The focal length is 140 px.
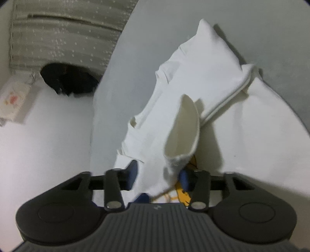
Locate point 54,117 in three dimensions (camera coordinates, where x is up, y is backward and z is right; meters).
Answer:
(0.181, -1.900, -1.645)

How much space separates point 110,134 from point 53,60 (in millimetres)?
2374

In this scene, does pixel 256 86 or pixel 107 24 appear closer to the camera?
pixel 256 86

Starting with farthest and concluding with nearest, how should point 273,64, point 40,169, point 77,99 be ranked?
point 77,99
point 40,169
point 273,64

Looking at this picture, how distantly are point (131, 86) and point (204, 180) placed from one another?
463 mm

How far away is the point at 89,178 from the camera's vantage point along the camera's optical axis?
0.267ft

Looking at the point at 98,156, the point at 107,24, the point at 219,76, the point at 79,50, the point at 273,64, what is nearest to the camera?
the point at 273,64

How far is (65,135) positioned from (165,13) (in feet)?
6.952

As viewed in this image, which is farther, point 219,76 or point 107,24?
point 107,24

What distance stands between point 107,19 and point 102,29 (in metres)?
0.173

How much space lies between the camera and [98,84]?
2342 millimetres

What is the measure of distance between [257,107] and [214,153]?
6.9 cm

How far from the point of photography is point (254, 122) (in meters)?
0.120

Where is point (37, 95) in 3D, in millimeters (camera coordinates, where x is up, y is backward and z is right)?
(594, -1875, -2138)

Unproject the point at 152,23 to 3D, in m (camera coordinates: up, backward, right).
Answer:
(0.395, -0.438, -0.013)

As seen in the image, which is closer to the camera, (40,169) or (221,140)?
(221,140)

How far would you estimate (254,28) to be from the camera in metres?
0.119

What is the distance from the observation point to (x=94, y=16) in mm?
1519

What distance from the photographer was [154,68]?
13.95 inches

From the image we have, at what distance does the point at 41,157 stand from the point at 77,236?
2150 mm

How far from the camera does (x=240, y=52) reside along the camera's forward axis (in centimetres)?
14.3

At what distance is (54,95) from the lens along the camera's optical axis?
2.080 m

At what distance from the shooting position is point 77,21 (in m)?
1.491
